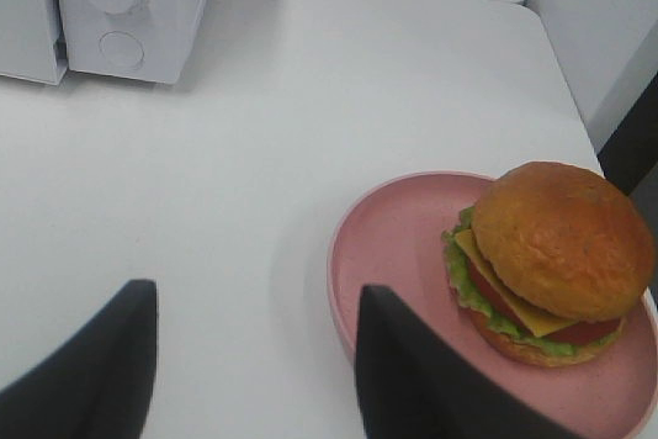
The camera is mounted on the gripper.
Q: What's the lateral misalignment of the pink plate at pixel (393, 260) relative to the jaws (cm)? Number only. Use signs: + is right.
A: +9.2
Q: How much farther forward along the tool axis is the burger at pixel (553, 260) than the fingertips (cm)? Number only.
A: 18.9
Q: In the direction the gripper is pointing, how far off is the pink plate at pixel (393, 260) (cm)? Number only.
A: 26.0
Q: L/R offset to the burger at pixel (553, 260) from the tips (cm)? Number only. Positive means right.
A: +15.9
